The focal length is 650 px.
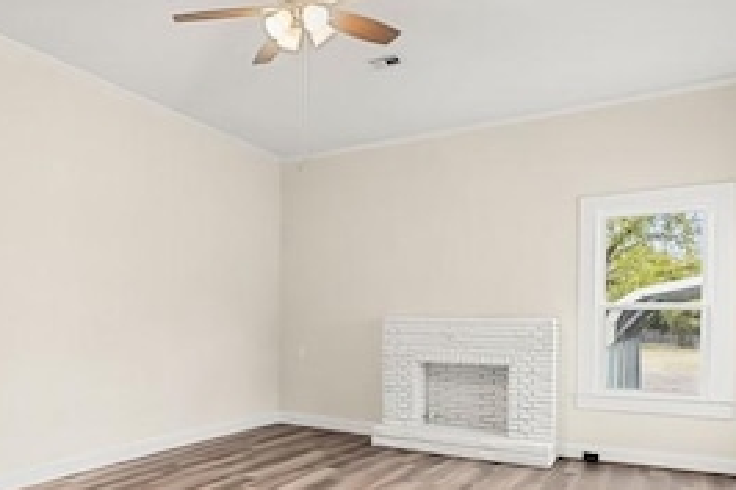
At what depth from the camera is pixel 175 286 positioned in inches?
211

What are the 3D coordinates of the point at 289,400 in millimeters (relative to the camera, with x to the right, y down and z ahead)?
(-878, 1647, 6773)

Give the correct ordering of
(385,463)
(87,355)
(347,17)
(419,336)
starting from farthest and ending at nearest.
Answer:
(419,336)
(385,463)
(87,355)
(347,17)

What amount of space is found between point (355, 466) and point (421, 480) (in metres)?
0.53

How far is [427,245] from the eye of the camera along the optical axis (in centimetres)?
646

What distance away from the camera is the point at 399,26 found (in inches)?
166

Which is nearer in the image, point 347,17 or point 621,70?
point 347,17

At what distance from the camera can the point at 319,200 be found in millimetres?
6911

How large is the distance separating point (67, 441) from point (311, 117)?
11.1ft

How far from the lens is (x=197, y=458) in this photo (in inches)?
190

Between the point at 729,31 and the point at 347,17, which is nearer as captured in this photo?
the point at 347,17

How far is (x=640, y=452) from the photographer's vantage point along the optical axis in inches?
225

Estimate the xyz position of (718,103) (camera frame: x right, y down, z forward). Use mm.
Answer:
(2299, -942, 5837)

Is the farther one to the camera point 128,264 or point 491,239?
point 491,239

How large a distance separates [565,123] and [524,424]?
2484mm

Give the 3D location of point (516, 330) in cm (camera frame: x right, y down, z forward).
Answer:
(108, 75, 592)

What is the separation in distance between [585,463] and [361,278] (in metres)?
2.42

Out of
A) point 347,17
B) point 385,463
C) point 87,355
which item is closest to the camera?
point 347,17

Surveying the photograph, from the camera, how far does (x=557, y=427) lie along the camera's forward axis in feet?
19.4

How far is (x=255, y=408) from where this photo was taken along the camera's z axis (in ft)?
21.0

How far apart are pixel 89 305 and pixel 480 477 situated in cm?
305

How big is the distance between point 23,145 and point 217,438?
10.4 feet

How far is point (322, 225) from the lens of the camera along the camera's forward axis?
686 cm
